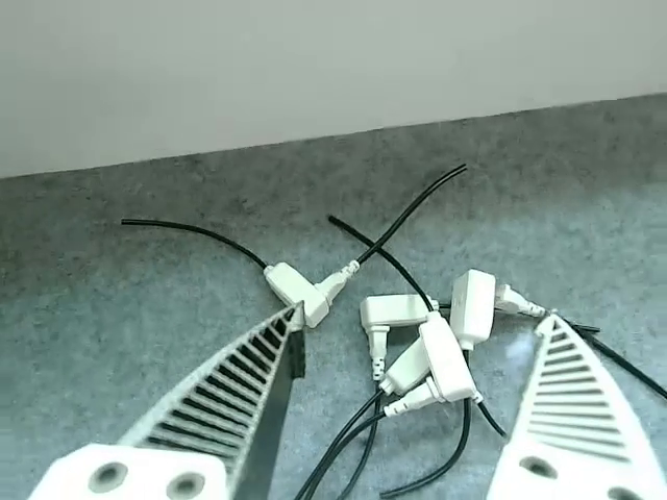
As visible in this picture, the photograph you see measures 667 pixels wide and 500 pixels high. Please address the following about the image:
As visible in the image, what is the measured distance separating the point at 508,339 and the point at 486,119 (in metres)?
0.214

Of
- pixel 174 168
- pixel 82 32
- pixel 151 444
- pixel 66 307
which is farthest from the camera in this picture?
pixel 174 168

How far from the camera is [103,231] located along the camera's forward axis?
15.25 inches

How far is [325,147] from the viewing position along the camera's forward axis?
0.431 m

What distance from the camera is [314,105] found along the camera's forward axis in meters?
0.405

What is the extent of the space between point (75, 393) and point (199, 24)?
268mm

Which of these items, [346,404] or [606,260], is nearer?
[346,404]

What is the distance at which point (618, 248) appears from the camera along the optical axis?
39.4 cm

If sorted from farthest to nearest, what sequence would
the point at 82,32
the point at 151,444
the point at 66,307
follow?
the point at 66,307
the point at 82,32
the point at 151,444

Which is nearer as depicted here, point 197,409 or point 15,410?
point 197,409

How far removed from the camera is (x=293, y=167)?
420 mm

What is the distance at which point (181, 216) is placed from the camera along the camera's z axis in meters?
0.395

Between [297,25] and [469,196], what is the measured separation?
0.652 ft

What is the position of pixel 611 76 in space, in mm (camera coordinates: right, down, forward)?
(257, -161, 436)

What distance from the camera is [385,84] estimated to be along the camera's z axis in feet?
1.305

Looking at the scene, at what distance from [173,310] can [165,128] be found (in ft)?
0.512

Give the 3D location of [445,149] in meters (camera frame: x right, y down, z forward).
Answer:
(0.103, -0.093, 0.433)

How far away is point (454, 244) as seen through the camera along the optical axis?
39.1 centimetres

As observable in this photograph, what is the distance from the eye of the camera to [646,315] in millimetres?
368

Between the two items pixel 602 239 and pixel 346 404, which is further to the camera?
pixel 602 239

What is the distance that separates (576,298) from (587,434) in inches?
12.79

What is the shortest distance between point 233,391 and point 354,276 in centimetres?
28.1

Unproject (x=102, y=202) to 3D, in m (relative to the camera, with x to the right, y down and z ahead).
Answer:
(-0.195, -0.040, 0.399)
